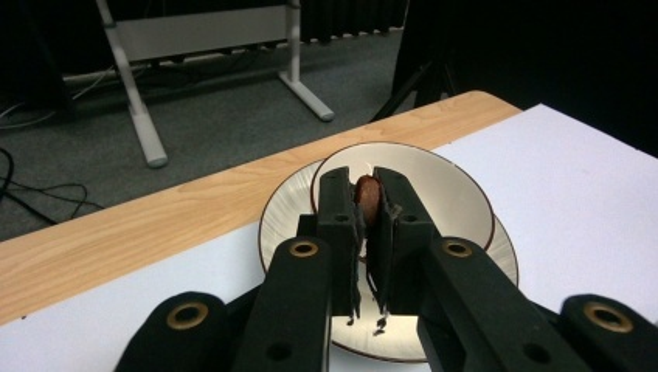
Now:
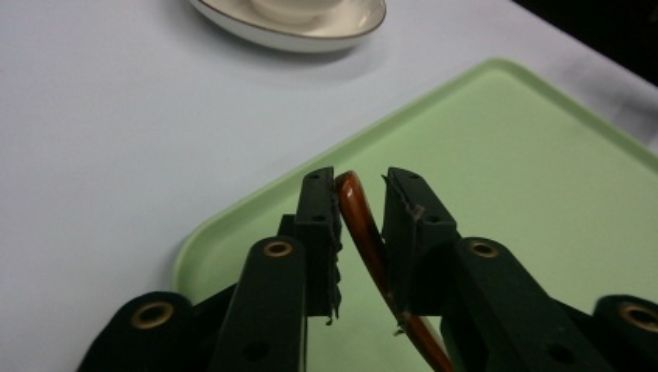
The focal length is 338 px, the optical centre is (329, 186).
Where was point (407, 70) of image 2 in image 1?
hidden
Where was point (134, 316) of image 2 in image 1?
on the gripper
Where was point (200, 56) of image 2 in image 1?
hidden
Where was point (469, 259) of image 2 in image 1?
on the gripper
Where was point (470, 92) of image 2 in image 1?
out of view
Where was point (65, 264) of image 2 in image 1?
out of view
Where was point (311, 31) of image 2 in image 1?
hidden
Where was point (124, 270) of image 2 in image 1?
out of view
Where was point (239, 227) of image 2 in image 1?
out of view
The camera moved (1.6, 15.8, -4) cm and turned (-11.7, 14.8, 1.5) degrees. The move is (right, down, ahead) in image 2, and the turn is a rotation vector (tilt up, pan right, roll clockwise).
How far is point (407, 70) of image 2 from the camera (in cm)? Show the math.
Match in image 1: hidden, so can't triangulate
Depth by eye ~ 31.1 cm
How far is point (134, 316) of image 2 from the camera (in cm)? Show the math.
Match in image 1: it moves with the camera, so can't triangulate
Depth by eye ~ 5.8 cm
